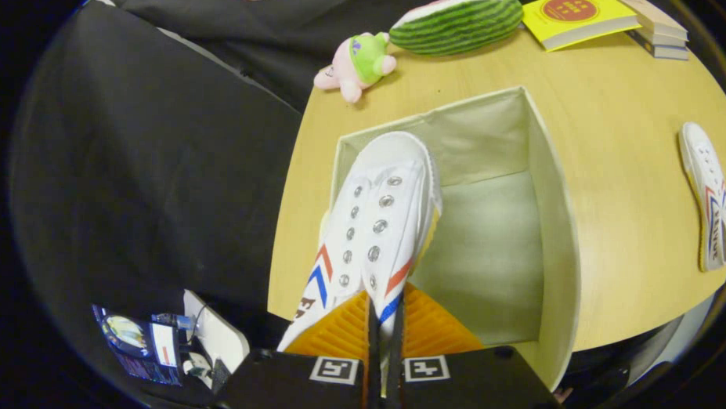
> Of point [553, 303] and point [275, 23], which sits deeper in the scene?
Point [275, 23].
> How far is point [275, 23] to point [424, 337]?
841 millimetres.
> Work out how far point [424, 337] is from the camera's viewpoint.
88 millimetres.
